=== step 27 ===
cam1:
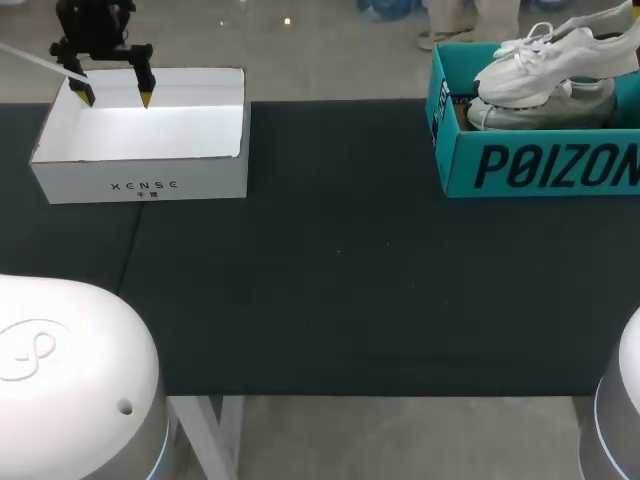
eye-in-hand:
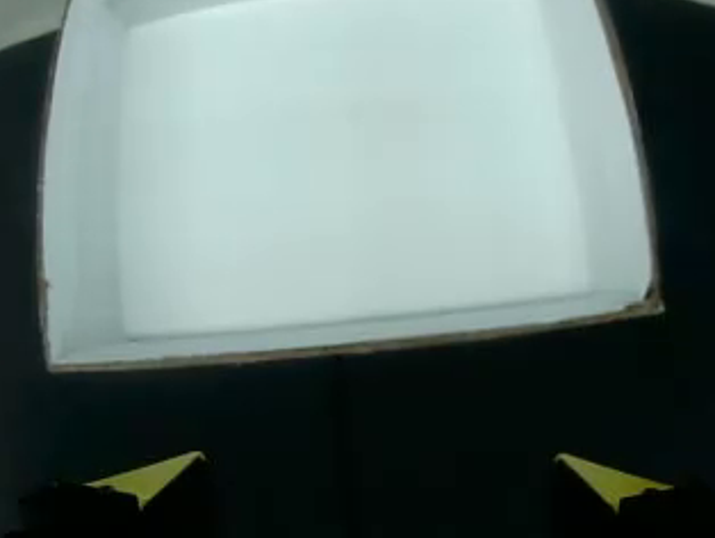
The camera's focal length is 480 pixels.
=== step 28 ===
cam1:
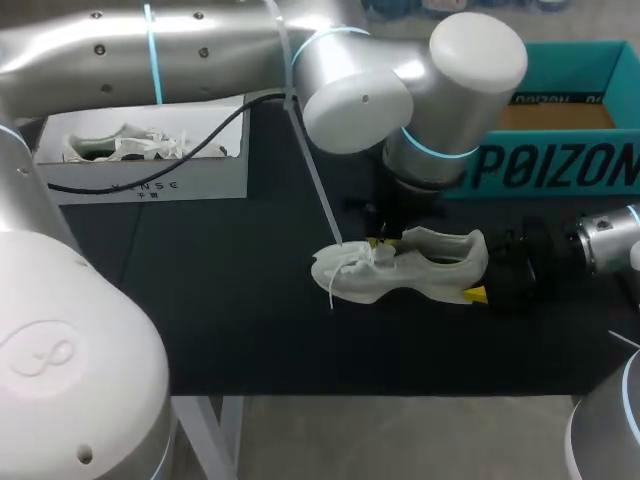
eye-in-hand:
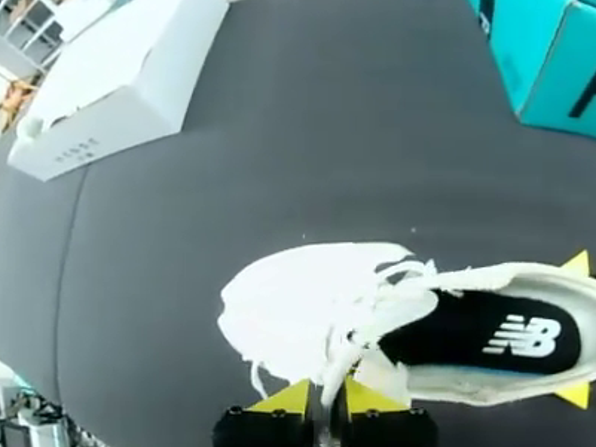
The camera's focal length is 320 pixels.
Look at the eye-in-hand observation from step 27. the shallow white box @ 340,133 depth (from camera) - 35.7 centimetres
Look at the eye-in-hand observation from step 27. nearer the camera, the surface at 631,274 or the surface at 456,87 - the surface at 631,274
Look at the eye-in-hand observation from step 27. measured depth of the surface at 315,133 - 35.7 centimetres
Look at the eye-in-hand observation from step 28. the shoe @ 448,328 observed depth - 18.7 centimetres
